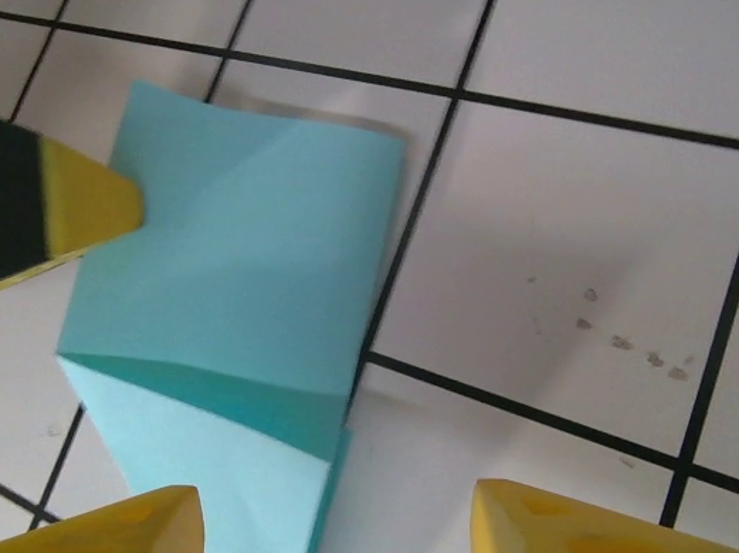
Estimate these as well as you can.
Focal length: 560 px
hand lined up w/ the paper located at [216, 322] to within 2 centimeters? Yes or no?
no
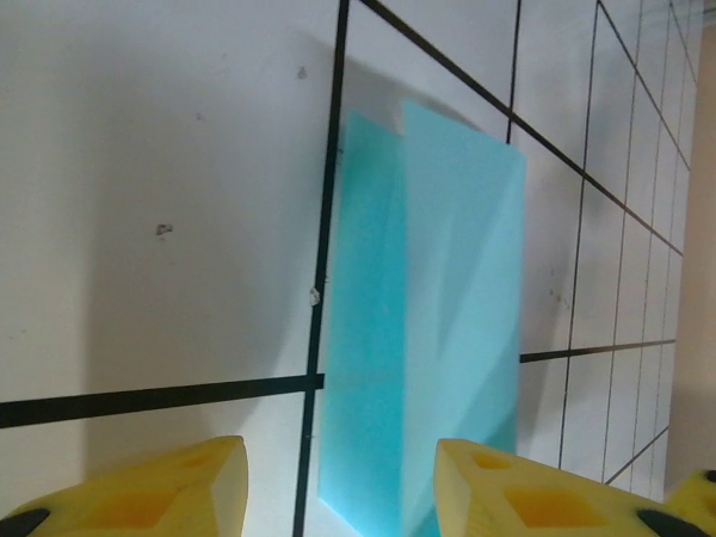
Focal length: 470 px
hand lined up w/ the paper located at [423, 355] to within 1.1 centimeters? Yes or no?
no
